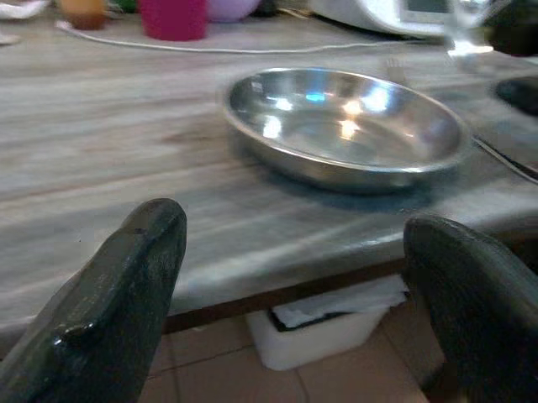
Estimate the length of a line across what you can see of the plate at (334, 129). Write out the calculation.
Real size ≈ 13.7 cm
Edge pixels: (224, 106), (463, 156)
Size in pixels = √((463 − 224)² + (156 − 106)²) = 244 px
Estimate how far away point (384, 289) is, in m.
0.745
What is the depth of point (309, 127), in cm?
24.9
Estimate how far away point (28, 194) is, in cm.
16.7
